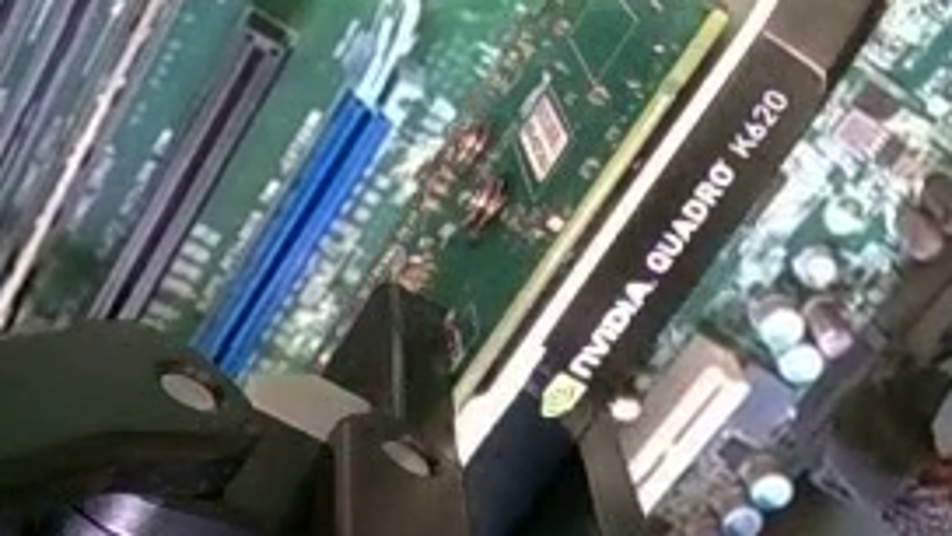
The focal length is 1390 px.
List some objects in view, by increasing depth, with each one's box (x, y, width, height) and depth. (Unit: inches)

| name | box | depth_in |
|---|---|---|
| black memory slot | [88, 14, 199, 308] | 9.3 |
| blue expansion slot | [196, 91, 196, 284] | 9.8 |

